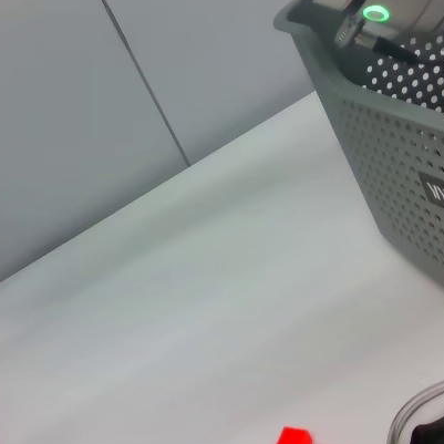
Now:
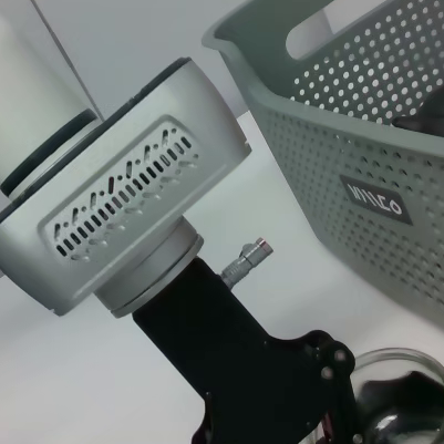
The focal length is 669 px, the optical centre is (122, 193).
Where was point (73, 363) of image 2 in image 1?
[119, 348]
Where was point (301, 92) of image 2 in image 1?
[375, 82]
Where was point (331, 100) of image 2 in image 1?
[404, 90]
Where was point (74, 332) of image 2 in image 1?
[121, 316]
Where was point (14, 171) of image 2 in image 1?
moved
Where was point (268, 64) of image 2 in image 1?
[340, 50]
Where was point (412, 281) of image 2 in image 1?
out of view
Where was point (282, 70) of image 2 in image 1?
[355, 57]
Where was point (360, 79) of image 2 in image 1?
[436, 69]
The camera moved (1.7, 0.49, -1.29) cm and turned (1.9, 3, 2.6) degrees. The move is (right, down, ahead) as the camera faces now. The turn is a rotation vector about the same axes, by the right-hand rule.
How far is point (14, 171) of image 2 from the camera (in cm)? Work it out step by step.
Same point in image 1: it moved, so can't triangulate
Depth by eye ≈ 30.2 cm
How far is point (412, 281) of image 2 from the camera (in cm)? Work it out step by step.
Same point in image 1: out of view, so can't triangulate
Depth by eye ≈ 40.7 cm
